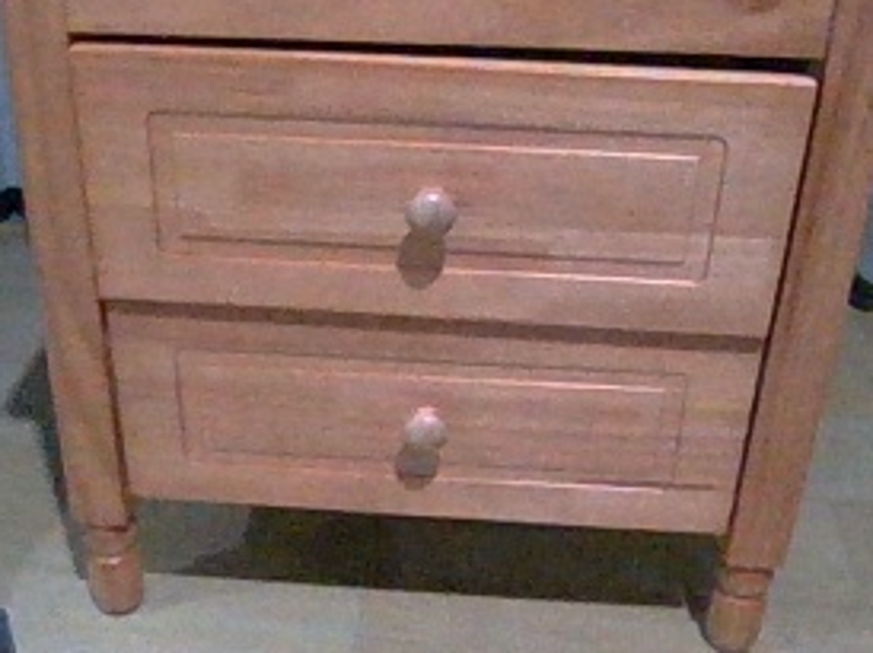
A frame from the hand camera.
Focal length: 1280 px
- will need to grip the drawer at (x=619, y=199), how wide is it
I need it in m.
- Approximately 0.134 metres.
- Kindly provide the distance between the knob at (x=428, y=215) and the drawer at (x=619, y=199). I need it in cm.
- Close to 9.5 centimetres.
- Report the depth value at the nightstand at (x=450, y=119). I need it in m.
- 0.618 metres, roughly.
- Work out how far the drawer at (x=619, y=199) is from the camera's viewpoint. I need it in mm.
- The depth is 630 millimetres.
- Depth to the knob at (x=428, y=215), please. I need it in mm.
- The knob at (x=428, y=215) sits about 637 millimetres away.
